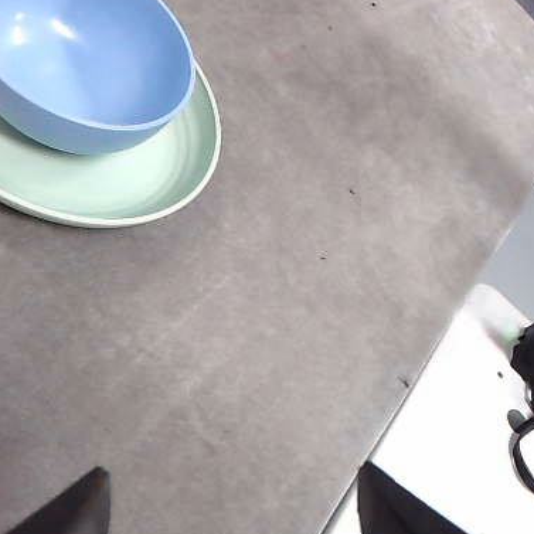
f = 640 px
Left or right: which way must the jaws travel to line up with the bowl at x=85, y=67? left
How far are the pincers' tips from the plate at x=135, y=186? 31.4 cm
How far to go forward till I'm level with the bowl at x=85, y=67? 34.8 cm
